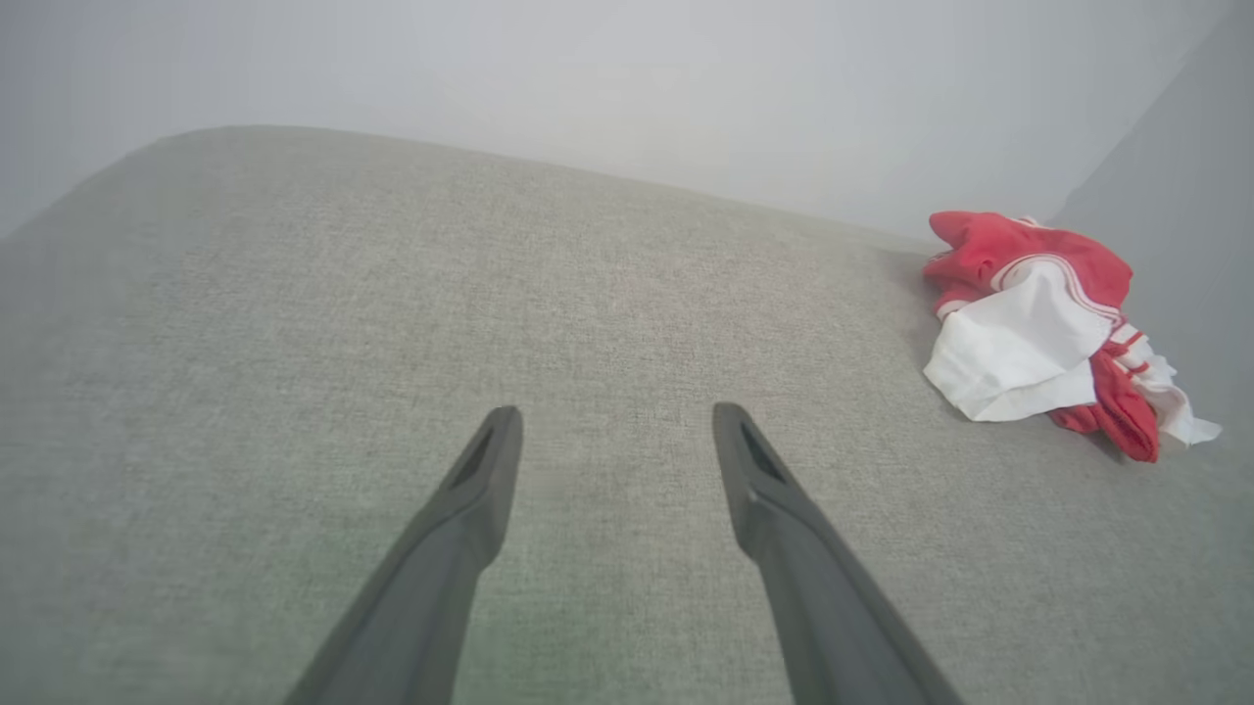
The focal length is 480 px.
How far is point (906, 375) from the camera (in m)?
0.258
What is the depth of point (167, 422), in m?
0.165
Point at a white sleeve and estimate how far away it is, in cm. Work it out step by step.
Pixel: (1007, 370)
Edge pixels: (976, 301), (1083, 403)
Span in the image = √((1083 - 976)² + (403 - 301)²) = 148 px
True span ≈ 7.1 cm
Distance = focal length · true span / span in the image = 480 · 7.1 / 148 = 23.0 cm
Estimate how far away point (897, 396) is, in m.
0.245
